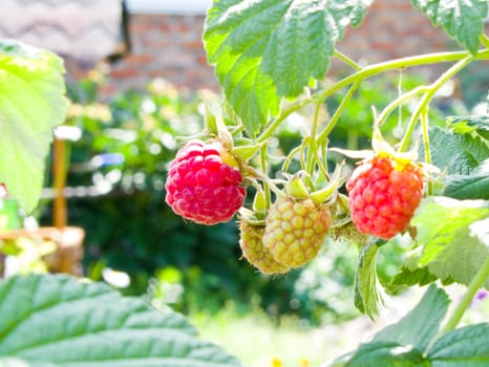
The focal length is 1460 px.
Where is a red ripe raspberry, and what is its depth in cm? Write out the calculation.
Position in the image: (204, 185)
Edge pixels: (183, 148), (225, 221)
Apparent size = √((225 - 183)² + (221 - 148)²) = 84 px
Actual size ≈ 2.2 cm
Distance from the camera = focal length · actual size / apparent size = 1460 · 2.2 / 84 = 38.2 cm
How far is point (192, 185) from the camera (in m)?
0.38
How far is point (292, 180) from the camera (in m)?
0.37
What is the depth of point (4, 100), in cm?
40.9
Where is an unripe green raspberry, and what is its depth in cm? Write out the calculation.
Position in the image: (296, 230)
Edge pixels: (277, 261), (313, 201)
Apparent size = √((313 - 277)² + (261 - 201)²) = 70 px
Actual size ≈ 1.7 cm
Distance from the camera = focal length · actual size / apparent size = 1460 · 1.7 / 70 = 35.5 cm
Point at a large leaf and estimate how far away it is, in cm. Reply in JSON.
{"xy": [462, 245], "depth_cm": 34.2}
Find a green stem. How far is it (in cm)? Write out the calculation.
Position in the image: (430, 96)
Edge pixels: (399, 150), (468, 55)
Apparent size = √((468 - 399)² + (150 - 55)²) = 117 px
Actual size ≈ 2.8 cm
Distance from the camera = focal length · actual size / apparent size = 1460 · 2.8 / 117 = 34.9 cm
